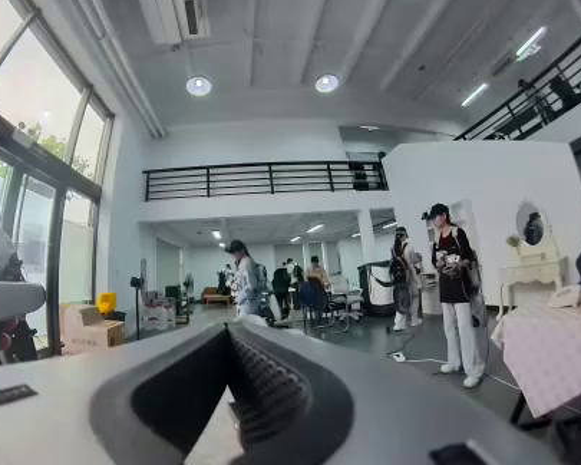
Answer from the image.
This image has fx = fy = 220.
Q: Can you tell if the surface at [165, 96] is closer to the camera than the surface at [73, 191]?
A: no
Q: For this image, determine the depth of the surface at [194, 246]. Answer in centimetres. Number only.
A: 720
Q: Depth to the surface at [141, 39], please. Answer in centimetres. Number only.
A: 278
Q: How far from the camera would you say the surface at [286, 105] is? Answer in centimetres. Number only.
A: 532
